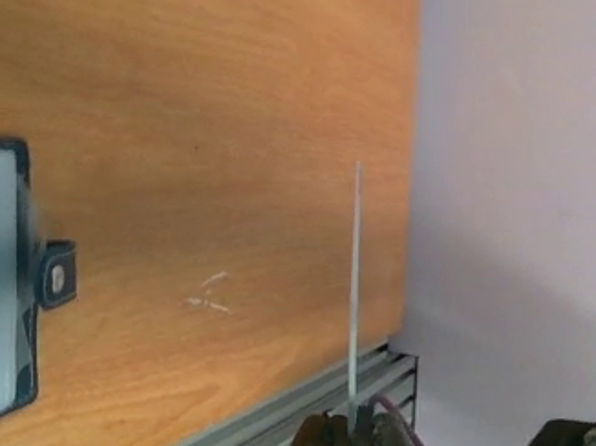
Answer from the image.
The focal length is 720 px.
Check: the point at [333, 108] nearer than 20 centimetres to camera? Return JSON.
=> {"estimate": false}
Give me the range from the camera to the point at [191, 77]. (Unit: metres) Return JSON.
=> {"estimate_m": 0.370}
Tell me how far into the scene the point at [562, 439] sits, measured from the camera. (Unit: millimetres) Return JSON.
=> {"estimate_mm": 192}
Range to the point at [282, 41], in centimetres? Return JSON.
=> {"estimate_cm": 45.7}
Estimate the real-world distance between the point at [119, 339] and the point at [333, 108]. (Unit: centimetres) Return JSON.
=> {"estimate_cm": 27.0}
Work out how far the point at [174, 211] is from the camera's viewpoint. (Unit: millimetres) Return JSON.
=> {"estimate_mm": 366}
